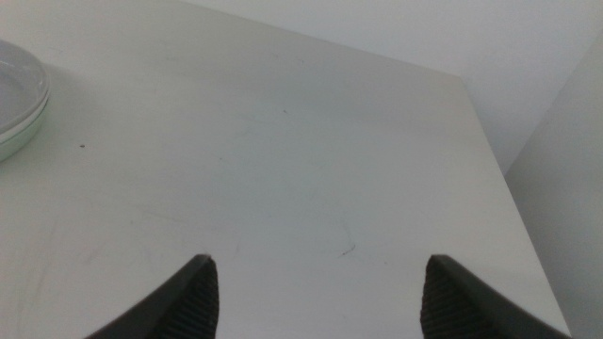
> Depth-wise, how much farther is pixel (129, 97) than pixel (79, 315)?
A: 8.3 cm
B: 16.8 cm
B
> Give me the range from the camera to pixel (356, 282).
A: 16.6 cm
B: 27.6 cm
B
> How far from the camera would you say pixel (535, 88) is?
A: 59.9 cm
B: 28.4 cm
A
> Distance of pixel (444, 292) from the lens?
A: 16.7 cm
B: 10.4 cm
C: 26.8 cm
B
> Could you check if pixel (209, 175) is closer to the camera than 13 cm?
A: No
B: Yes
A
